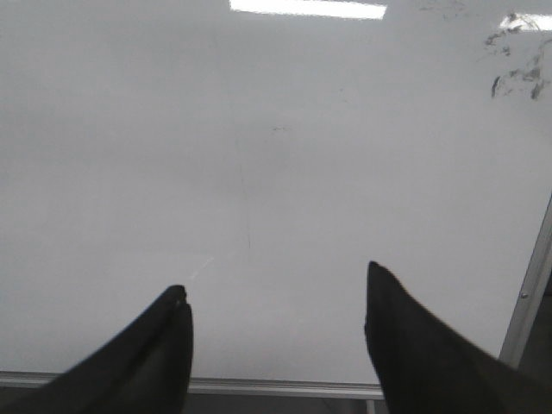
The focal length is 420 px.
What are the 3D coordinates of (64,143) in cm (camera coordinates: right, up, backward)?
(-15.8, 4.0, -32.4)

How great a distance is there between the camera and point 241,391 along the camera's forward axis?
1.356ft

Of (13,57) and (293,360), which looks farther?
(293,360)

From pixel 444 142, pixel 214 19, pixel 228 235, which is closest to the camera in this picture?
pixel 214 19

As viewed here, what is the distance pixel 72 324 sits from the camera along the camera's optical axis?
388mm

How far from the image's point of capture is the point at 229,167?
0.332 m

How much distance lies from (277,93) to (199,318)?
0.212m

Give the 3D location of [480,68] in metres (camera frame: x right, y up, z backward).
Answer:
(0.148, 0.092, -0.306)

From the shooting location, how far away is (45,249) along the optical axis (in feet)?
1.173

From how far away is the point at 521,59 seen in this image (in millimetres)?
305

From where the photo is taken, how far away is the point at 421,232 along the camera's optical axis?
0.354 m

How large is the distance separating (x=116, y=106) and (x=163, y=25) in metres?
0.068

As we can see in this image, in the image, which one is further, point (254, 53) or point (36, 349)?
point (36, 349)

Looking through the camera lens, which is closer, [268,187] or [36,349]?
[268,187]

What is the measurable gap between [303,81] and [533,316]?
29.8 cm

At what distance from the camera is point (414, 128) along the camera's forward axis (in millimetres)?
322

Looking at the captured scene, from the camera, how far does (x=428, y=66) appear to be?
1.003 feet

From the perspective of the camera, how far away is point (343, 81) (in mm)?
309

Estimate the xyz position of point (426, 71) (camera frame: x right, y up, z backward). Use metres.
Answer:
(0.110, 0.090, -0.307)

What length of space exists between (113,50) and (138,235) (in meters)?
0.144

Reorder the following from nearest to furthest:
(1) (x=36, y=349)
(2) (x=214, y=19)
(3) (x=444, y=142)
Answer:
(2) (x=214, y=19) < (3) (x=444, y=142) < (1) (x=36, y=349)

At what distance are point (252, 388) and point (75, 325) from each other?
175 mm

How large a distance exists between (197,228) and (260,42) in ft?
0.504
